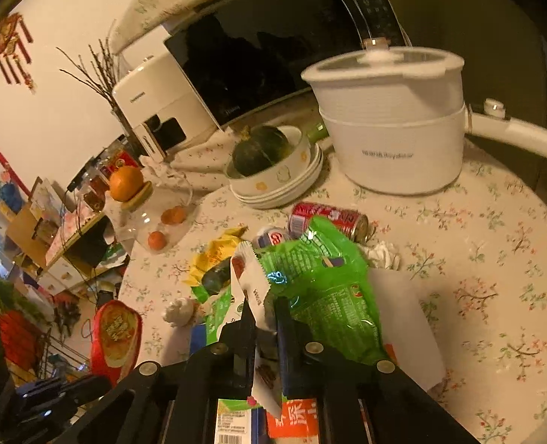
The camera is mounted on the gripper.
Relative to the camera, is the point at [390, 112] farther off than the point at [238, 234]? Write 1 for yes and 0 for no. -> 0
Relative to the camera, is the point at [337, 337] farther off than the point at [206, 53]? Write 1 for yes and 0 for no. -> 0
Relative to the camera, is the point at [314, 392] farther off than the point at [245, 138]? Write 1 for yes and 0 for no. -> 0
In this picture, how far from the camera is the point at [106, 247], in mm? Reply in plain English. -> It's about 841 millimeters away.
